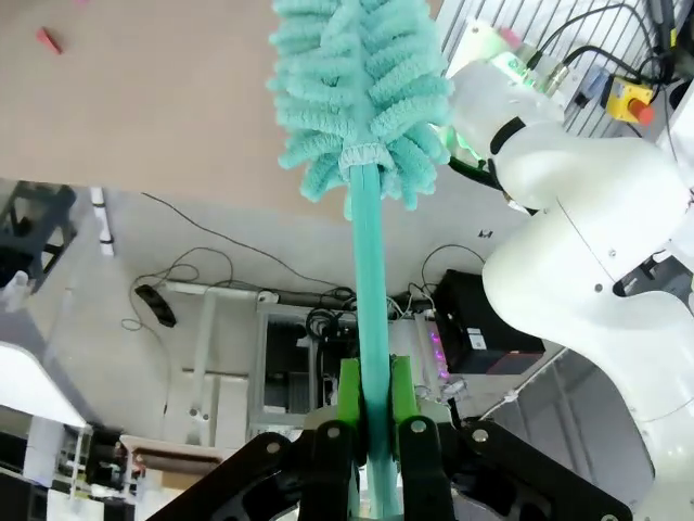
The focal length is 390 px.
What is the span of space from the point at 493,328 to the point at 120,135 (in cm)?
179.4

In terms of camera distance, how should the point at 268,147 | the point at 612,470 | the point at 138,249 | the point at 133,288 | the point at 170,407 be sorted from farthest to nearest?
the point at 170,407 > the point at 612,470 > the point at 133,288 > the point at 138,249 > the point at 268,147

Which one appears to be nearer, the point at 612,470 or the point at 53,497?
the point at 612,470

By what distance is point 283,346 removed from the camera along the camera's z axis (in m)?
1.94

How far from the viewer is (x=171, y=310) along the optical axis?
2.11 meters

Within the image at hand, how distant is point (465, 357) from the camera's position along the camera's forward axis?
176.7 centimetres

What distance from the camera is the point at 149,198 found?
60.08 inches

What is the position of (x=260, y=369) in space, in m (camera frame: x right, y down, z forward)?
(-0.421, 0.474, 1.748)

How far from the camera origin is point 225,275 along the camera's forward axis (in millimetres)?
1913

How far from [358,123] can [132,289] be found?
2.20 metres

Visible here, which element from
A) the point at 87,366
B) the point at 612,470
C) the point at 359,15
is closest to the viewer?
the point at 359,15

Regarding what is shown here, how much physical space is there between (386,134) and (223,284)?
1.97m

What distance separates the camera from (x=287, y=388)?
1.99 metres

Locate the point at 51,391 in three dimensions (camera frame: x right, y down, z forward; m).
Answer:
(-1.016, 0.420, 1.005)

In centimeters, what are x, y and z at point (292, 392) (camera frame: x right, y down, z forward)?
(-31.5, 66.1, 199.2)

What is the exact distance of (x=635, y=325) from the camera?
29.2 cm

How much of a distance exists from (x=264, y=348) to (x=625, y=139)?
1.72m

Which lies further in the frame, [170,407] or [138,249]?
[170,407]

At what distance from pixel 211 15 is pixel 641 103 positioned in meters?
0.67

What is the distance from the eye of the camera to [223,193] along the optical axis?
20.87 inches

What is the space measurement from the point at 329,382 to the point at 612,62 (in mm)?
1730

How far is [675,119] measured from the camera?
50.4 centimetres

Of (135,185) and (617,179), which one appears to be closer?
(617,179)
